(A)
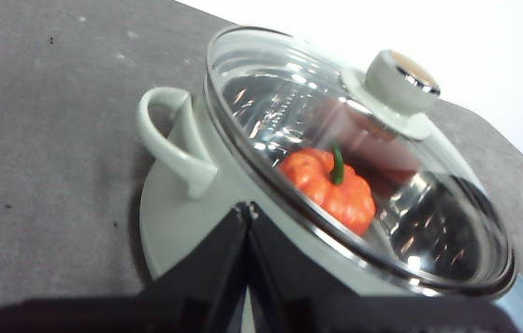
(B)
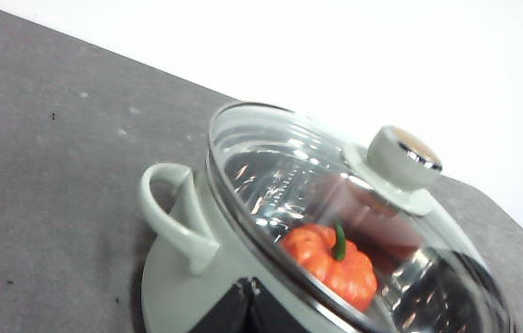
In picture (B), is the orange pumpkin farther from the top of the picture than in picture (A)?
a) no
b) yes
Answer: b) yes
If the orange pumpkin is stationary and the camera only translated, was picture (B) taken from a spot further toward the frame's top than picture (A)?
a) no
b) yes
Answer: b) yes
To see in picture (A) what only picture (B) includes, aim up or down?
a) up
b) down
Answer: a) up
